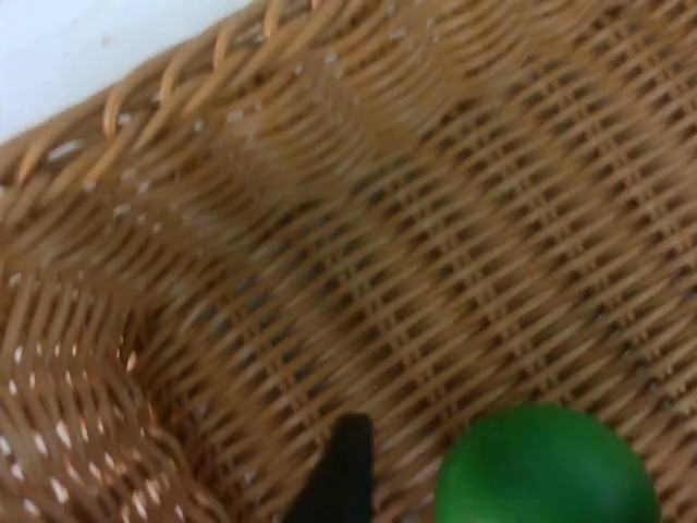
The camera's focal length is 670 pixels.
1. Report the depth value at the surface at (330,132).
168 millimeters.
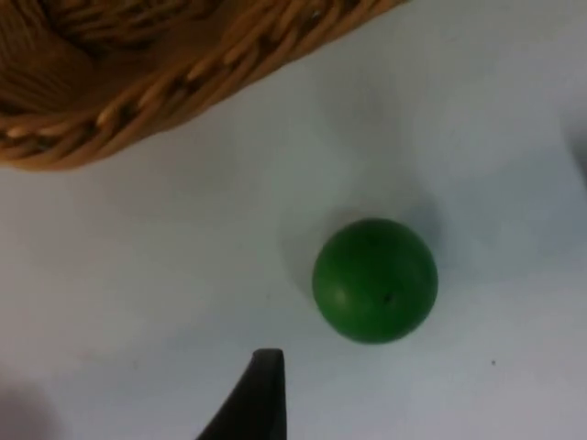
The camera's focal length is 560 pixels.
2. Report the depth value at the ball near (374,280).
182 millimeters.
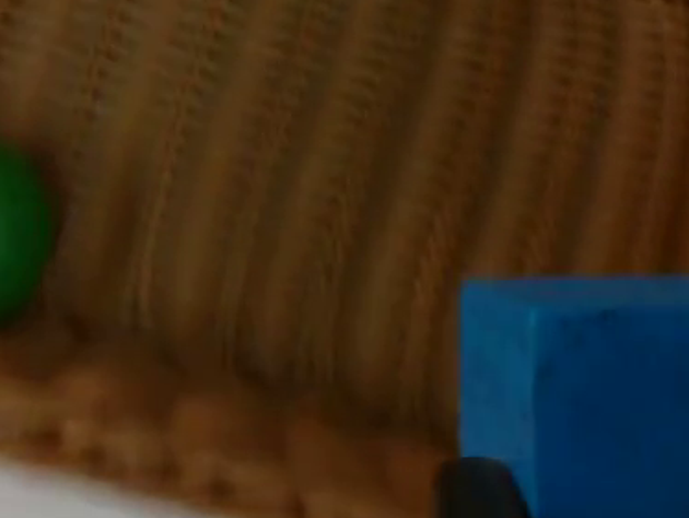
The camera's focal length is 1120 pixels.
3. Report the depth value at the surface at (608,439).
102 millimeters.
